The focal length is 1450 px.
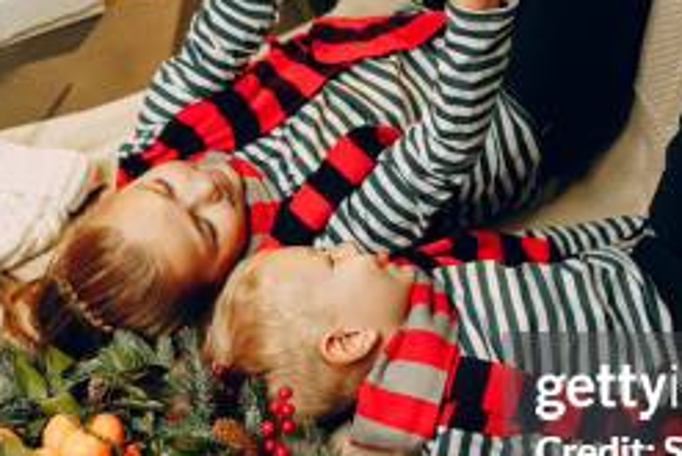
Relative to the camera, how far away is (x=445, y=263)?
62.2 inches

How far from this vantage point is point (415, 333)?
4.80 ft

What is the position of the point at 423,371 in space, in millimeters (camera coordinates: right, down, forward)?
(83, 144, 1456)

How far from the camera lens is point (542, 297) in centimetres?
152

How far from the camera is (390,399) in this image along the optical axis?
146 centimetres

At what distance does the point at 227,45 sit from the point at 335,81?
5.3 inches

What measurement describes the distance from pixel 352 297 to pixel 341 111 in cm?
32

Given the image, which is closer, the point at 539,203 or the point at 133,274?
the point at 133,274

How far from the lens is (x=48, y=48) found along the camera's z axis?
2124mm

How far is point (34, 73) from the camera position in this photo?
2.08 meters

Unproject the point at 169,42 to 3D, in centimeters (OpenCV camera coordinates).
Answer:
(-25, -27, 215)

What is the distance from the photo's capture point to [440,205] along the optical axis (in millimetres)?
1540

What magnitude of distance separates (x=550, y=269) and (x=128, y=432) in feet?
1.57

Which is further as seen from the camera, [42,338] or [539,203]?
[539,203]

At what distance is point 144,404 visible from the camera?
147cm

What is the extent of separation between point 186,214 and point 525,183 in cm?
44

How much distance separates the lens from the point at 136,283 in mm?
1475

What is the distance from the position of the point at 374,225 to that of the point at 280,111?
222 millimetres

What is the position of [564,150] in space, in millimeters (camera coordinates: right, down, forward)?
(272, -94, 1763)

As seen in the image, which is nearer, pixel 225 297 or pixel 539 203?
pixel 225 297

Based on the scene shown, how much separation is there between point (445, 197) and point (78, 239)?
385 millimetres
